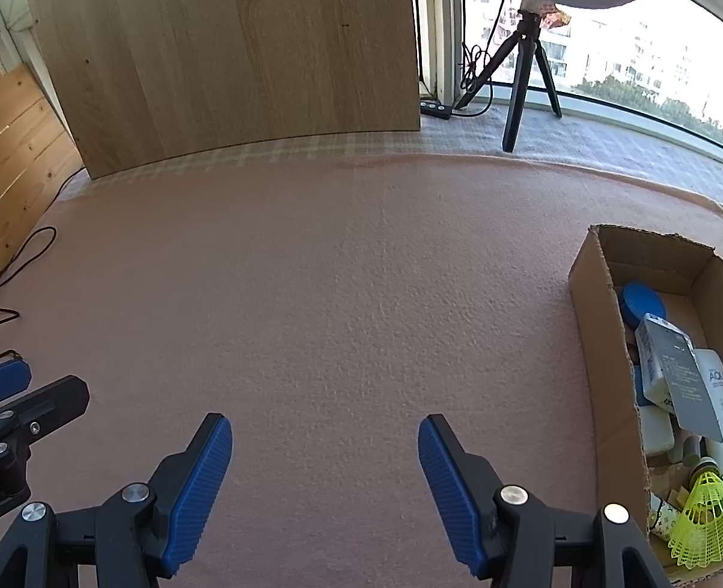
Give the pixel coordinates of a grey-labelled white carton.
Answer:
[674, 371]

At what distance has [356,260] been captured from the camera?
1.076ft

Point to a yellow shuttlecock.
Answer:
[707,524]

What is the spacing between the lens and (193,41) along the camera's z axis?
37.2cm

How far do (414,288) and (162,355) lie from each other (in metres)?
0.221

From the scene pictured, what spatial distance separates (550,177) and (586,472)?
1.082ft

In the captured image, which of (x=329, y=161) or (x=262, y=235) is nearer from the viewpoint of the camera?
(x=262, y=235)

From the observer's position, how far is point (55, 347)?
0.971 feet

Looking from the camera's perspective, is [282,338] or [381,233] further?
[381,233]

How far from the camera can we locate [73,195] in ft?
1.625

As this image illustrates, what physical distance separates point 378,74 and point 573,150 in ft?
0.942

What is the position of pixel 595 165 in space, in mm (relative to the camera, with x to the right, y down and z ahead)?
(322, -180, 413)

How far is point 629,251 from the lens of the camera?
26.0 centimetres

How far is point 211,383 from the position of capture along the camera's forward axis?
264mm

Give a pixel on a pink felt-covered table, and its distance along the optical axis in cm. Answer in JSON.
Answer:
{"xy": [322, 299], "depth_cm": 30.5}

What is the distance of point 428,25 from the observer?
430mm

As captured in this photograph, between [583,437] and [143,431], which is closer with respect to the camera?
[583,437]

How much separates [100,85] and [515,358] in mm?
643

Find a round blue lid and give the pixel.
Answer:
[643,302]

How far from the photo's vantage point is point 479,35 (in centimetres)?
42.5

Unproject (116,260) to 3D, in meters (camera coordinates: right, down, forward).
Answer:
(-0.284, -0.045, 0.366)

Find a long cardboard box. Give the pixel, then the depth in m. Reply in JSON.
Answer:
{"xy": [600, 365], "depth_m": 0.223}
